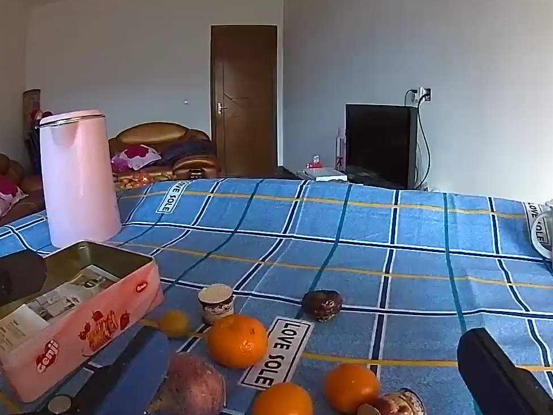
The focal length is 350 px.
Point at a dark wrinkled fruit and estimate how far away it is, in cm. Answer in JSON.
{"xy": [323, 304], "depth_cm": 31.4}
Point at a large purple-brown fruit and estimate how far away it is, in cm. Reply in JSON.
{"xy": [193, 390], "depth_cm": 18.3}
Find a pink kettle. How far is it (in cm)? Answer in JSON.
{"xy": [78, 179], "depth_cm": 45.7}
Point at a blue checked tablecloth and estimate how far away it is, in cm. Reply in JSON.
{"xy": [421, 246], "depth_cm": 47.3}
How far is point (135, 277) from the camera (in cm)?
30.4
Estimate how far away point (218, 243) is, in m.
0.496
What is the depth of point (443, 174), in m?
1.703
